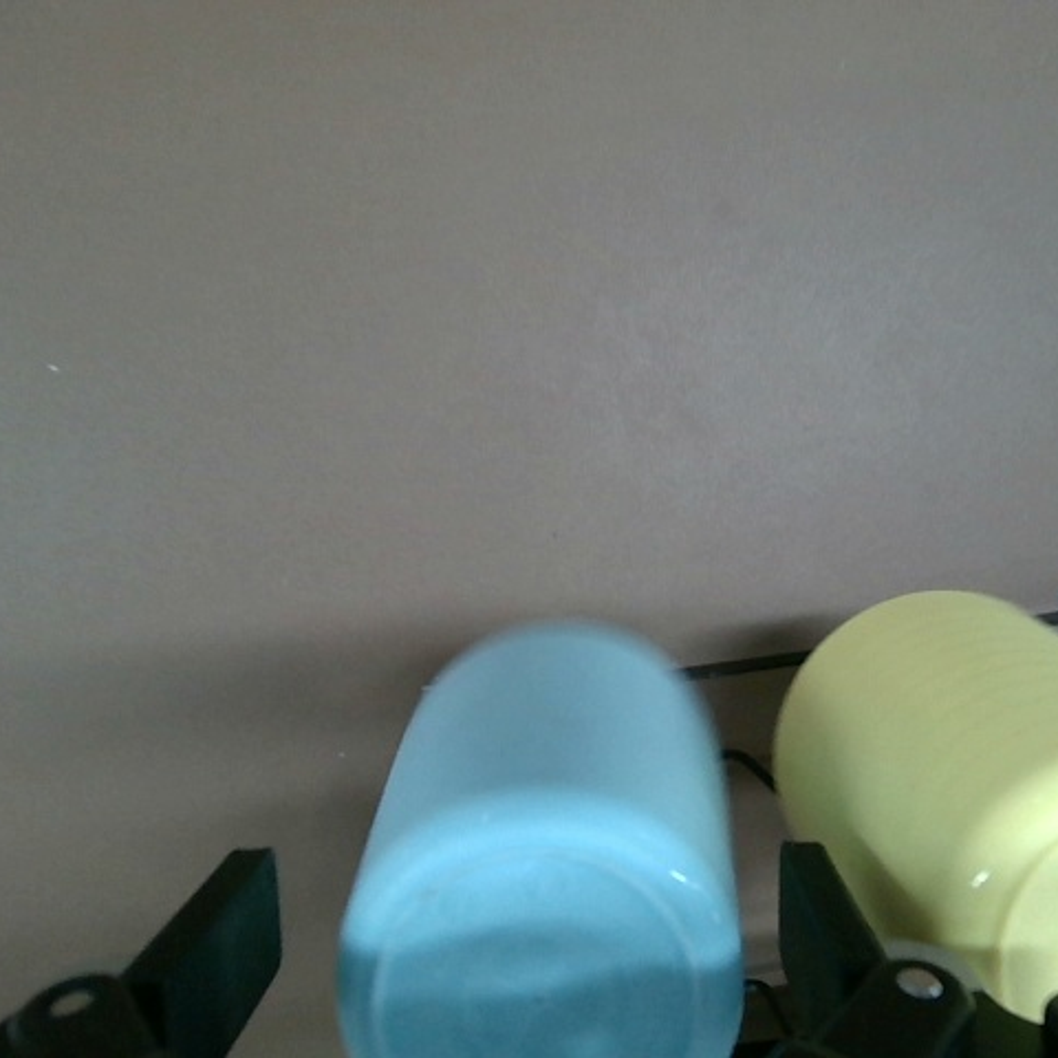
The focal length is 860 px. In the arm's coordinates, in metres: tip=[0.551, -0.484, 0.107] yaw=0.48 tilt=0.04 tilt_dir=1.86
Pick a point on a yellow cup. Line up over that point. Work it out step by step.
Yellow cup: at (1023, 796)
Where the gripper would land: (533, 861)
Gap right in the image ≈ 0.076 m
Gap up in the image ≈ 0.025 m
Image right, in the arm's axes = (cos(yaw), sin(yaw)) = (cos(0.48), sin(0.48)) = (0.887, 0.462)
Image up, in the arm's axes = (-sin(yaw), cos(yaw)) = (-0.462, 0.887)
Move = gap right × image right + gap up × image up = 0.076 × (0.887, 0.462) + 0.025 × (-0.462, 0.887) = (0.056, 0.057) m
New position = tip + move = (0.551, -0.484) + (0.056, 0.057) = (0.607, -0.427) m
Distance to move = √(0.056² + 0.057²) = 0.080 m
Lined up before the move (within 0.02 m)? 0.080 ≥ 0.02, so no
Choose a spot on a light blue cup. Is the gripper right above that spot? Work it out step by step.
Light blue cup: at (538, 849)
Where the gripper would land: (533, 861)
Gap right in the image ≈ 0.003 m
Gap up in the image ≈ 0.017 m
Image right, in the arm's axes = (cos(yaw), sin(yaw)) = (cos(0.48), sin(0.48)) = (0.887, 0.462)
Image up, in the arm's axes = (-sin(yaw), cos(yaw)) = (-0.462, 0.887)
Move = gap right × image right + gap up × image up = 0.003 × (0.887, 0.462) + 0.017 × (-0.462, 0.887) = (-0.005, 0.016) m
New position = tip + move = (0.551, -0.484) + (-0.005, 0.016) = (0.546, -0.468) m
Distance to move = √((-0.005)² + 0.016²) = 0.017 m
Lined up (within 0.02 m)? 0.017 < 0.02, so yes
